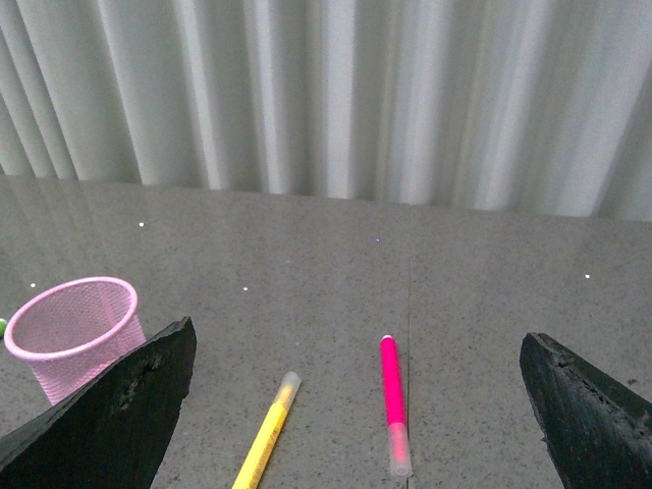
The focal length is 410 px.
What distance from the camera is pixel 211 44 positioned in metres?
0.612

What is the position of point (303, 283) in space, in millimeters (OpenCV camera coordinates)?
(-28, 41, 489)

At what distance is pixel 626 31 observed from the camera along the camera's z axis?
51.5 cm

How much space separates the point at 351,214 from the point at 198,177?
0.322 meters

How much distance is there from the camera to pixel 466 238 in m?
0.581

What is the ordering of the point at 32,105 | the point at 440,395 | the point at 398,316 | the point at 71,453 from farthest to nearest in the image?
the point at 32,105, the point at 398,316, the point at 440,395, the point at 71,453

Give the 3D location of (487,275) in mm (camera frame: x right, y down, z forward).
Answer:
(200, 33, 503)

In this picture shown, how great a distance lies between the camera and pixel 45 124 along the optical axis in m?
0.723

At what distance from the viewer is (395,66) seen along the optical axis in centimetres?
61.0

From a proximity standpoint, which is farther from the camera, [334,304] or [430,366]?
[334,304]

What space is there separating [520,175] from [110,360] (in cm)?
61.7

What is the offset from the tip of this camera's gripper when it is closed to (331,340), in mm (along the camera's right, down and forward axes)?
(-2, 69, 308)

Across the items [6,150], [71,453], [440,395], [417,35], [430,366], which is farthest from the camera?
[6,150]

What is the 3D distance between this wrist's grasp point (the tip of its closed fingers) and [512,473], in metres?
0.271

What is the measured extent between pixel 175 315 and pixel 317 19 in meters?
0.460

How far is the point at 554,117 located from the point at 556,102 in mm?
22

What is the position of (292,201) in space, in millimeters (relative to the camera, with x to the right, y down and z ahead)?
(-57, -82, 689)

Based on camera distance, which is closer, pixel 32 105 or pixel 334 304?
pixel 334 304

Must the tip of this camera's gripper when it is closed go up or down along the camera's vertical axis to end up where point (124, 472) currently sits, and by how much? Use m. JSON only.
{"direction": "down", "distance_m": 0.018}

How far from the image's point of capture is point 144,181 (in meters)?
0.745

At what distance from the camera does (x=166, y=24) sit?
0.626 metres

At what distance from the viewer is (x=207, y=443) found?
313mm

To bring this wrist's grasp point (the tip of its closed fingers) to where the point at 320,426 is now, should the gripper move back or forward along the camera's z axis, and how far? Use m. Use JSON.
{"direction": "forward", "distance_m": 0.225}

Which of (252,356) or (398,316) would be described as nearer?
(252,356)

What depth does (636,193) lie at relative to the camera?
0.623m

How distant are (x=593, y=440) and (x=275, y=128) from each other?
0.642m

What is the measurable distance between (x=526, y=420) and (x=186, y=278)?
391mm
